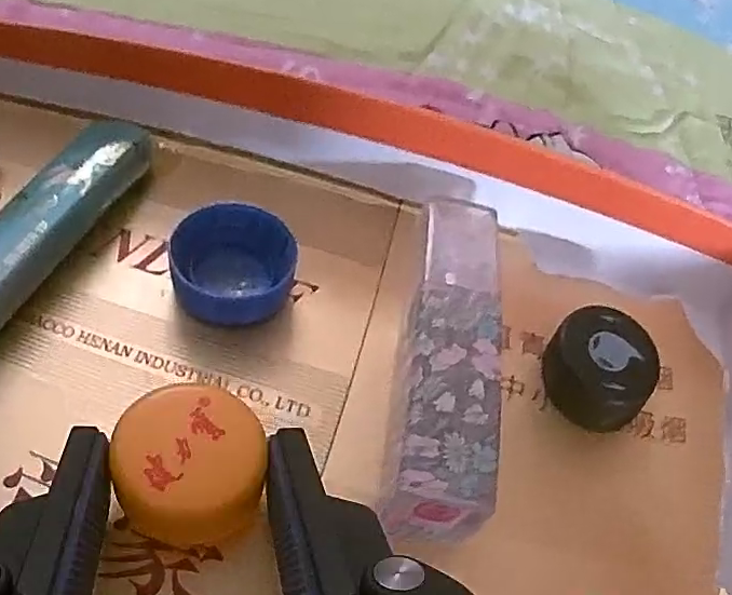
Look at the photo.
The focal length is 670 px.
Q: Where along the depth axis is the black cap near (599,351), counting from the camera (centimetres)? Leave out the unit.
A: 15
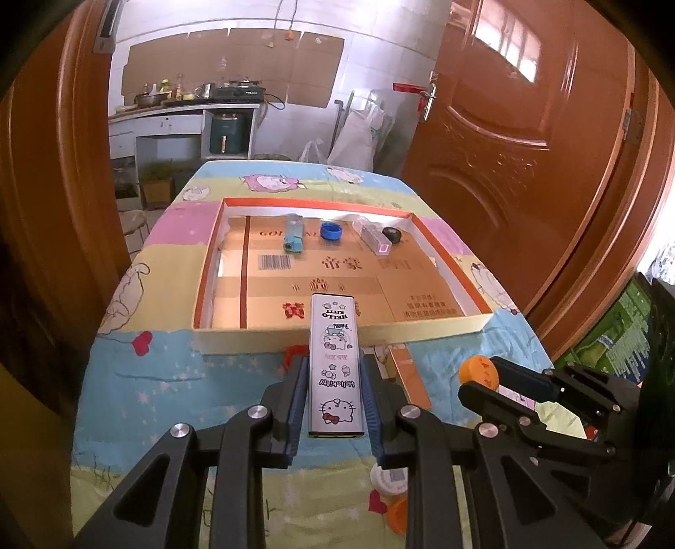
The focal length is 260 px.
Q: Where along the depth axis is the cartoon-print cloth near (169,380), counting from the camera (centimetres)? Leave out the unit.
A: 16
